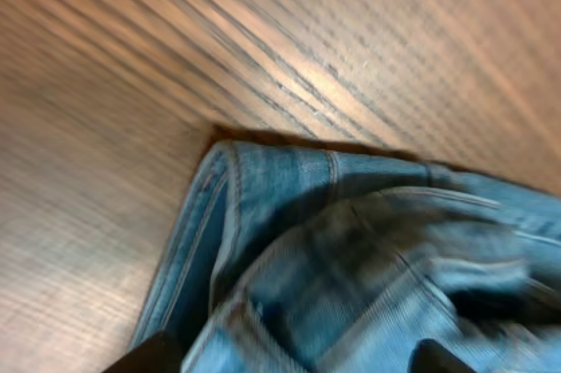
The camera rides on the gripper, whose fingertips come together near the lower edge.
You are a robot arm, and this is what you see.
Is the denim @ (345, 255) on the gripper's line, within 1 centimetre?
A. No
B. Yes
A.
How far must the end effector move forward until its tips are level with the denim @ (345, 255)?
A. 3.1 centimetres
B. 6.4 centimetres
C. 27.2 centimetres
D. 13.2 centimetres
B.
